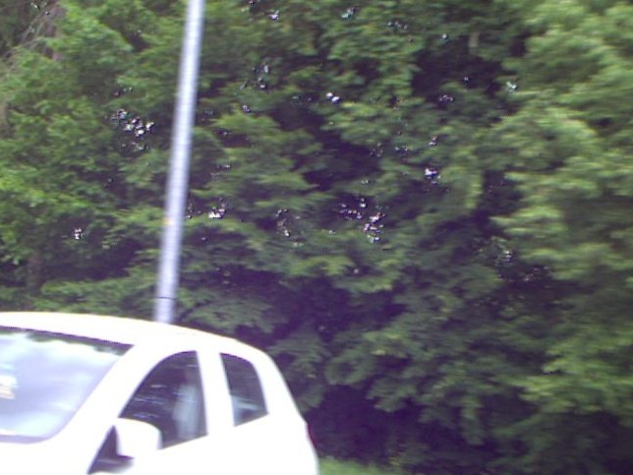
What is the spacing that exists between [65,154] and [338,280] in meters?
5.12

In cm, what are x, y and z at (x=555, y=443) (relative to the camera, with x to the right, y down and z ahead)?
(261, 219, 1089)

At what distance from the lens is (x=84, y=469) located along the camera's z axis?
340 centimetres

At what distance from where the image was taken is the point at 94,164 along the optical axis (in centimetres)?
1465

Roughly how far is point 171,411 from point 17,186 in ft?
34.9

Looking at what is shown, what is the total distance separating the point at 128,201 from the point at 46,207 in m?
1.25

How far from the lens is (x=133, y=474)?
3697mm

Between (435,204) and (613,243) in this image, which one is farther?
(435,204)

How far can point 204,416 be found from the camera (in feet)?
15.0

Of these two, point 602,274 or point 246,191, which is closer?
point 602,274

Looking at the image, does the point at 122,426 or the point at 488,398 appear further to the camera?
the point at 488,398

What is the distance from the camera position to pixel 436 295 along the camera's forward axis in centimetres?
1204

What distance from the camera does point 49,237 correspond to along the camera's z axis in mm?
15594

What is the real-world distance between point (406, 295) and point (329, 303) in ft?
4.35

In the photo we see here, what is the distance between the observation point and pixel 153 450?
369 cm

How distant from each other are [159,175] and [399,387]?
4514 millimetres

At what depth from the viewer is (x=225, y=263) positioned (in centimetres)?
1171

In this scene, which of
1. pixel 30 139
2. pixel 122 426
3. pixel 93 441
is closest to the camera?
pixel 93 441

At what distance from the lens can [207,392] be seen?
4442 mm

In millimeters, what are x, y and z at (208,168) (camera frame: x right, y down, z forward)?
(-1440, -861, 12886)

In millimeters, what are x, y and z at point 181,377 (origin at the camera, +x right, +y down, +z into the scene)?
(-687, 672, 4818)

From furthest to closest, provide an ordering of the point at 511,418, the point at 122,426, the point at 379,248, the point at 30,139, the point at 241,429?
1. the point at 30,139
2. the point at 379,248
3. the point at 511,418
4. the point at 241,429
5. the point at 122,426

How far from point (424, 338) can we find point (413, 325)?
235 millimetres
